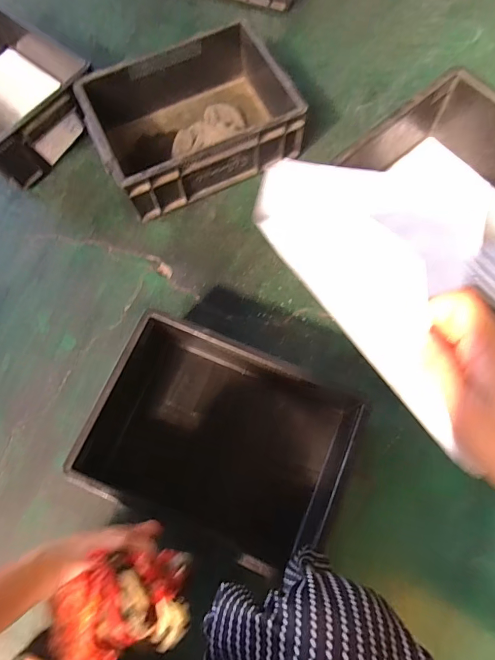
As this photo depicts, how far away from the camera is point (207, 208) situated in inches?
29.48

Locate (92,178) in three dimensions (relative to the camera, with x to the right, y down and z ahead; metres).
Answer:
(-0.297, -0.289, 0.771)

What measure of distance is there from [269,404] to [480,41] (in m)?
0.885

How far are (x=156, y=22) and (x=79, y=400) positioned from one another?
0.843 metres

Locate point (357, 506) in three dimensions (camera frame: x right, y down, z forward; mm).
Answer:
(165, 264, 605)

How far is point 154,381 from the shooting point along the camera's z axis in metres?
0.647

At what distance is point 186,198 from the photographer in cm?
73.7

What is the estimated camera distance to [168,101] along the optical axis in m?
0.799

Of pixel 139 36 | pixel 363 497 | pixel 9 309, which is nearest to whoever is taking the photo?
pixel 363 497

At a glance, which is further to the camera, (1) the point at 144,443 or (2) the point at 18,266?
(2) the point at 18,266

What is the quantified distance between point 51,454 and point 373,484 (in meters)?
0.498

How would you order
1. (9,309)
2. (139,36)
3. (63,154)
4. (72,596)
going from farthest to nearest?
(139,36) > (63,154) > (9,309) > (72,596)

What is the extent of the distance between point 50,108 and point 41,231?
0.212 metres

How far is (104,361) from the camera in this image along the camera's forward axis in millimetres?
668

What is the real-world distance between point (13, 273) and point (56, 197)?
0.164m

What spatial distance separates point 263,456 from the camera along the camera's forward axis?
0.631m

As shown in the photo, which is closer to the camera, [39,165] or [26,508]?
[26,508]

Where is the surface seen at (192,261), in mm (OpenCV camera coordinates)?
(-98, -123, 721)

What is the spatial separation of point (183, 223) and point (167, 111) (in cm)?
25.1

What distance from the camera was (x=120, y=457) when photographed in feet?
1.984

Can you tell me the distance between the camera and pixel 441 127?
619 millimetres

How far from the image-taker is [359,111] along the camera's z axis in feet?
2.650

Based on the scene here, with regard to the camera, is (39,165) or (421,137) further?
(39,165)
